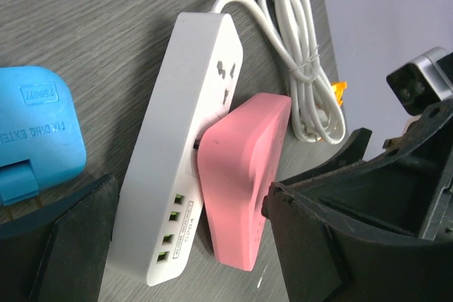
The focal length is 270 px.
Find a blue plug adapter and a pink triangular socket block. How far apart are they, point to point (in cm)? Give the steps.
Blue plug adapter: at (10, 147), depth ≈ 11.3 cm
Pink triangular socket block: at (240, 149), depth ≈ 14.7 cm
Difference across the image ≈ 10.1 cm
Depth difference = 14.7 - 11.3 = 3.4 cm
Total distance = sqrt(difference across the image^2 + depth difference^2) = sqrt(10.1^2 + 3.4^2) = 10.7 cm
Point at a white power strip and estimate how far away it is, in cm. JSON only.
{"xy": [162, 202], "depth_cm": 14.2}
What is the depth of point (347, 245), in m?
0.070
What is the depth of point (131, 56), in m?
0.165
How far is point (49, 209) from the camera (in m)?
0.094
